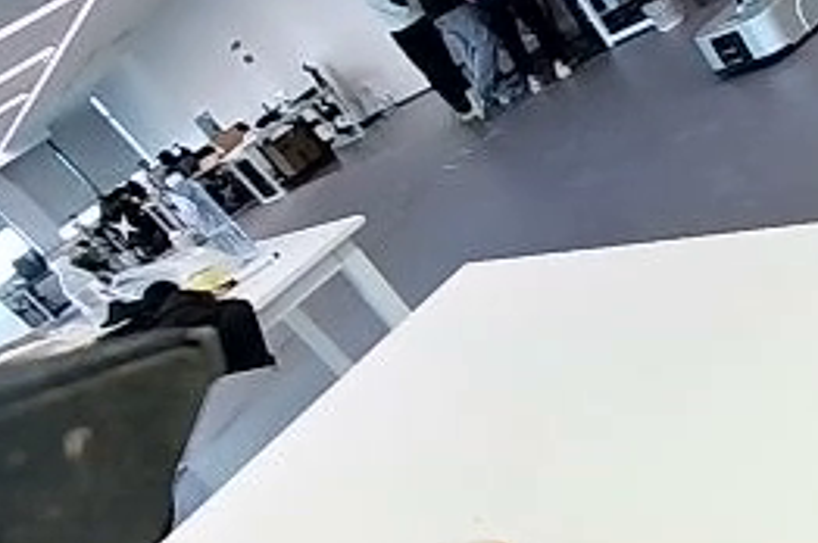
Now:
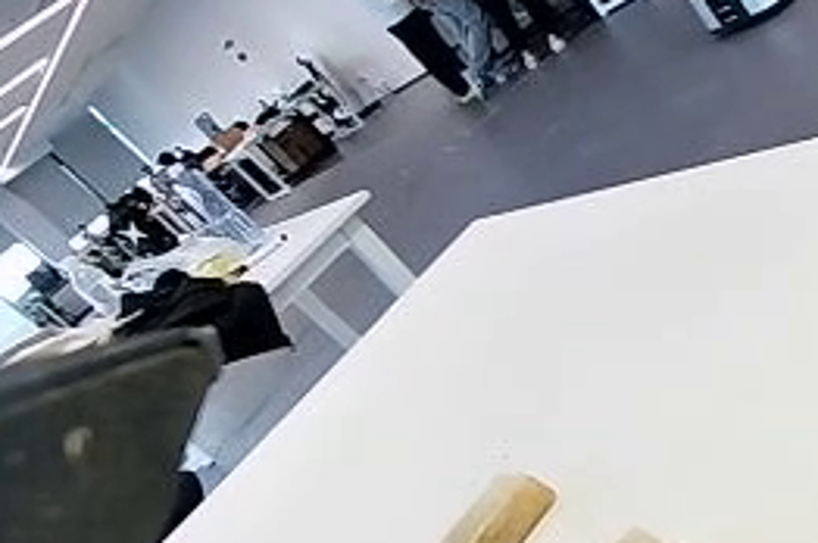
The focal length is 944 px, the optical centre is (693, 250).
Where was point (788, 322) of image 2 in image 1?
[761, 417]
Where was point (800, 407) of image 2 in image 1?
[766, 507]
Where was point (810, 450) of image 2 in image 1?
out of view
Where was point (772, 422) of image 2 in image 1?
[738, 520]
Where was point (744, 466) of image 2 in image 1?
out of view
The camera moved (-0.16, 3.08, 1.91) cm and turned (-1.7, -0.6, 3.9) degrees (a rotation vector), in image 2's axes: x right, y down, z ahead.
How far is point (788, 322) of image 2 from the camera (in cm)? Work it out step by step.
Same point in image 1: (761, 417)
Lens distortion: small
Corrected for the turn = (761, 417) rotated by (1.7, 0.6, -3.9) degrees = (781, 383)
Disparity in y = 383 − 322 = 61 px
Pixels from centre = 383 − 250 = 133 px
Depth = (focal length × move down − pixels from centre × move ahead) ÷ disparity = (944 × 3.08 − 133 × 1.91) ÷ 61 = (2907.52 − 254.03) ÷ 61 = 2653.49 ÷ 61 = 43.5 cm
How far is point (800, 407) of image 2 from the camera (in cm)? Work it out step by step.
Same point in image 1: (766, 507)
Lens distortion: small
Corrected for the turn = (766, 507) rotated by (1.7, 0.6, -3.9) degrees = (792, 472)
Disparity in y = 472 − 407 = 65 px
Pixels from centre = 472 − 250 = 222 px
Depth = (focal length × move down − pixels from centre × move ahead) ÷ disparity = (944 × 3.08 − 222 × 1.91) ÷ 65 = (2907.52 − 424.02) ÷ 65 = 2483.5 ÷ 65 = 38.2 cm
